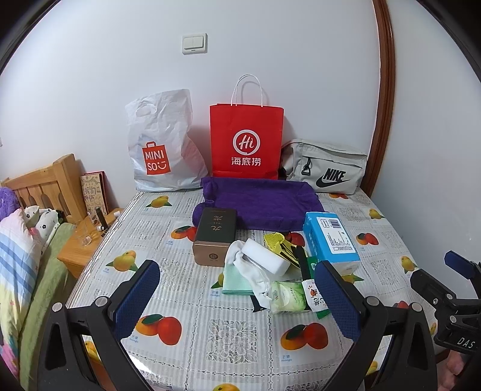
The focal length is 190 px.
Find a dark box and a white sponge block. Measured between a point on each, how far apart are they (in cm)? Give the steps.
Dark box: pixel (215, 236), depth ≈ 35.2 cm
White sponge block: pixel (266, 256), depth ≈ 30.2 cm
Gap across the image ≈ 9.5 cm
Depth gap = 35.2 - 30.2 = 5.0 cm
Total distance = √(gap across the image² + depth gap²) = √(9.5² + 5.0²) = 10.7 cm
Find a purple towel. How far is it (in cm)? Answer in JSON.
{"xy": [258, 201], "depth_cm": 55.9}
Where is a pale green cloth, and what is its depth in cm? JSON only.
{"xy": [234, 281], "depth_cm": 31.8}
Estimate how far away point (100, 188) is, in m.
0.705
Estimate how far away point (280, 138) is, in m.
0.549
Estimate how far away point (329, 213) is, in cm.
42.9
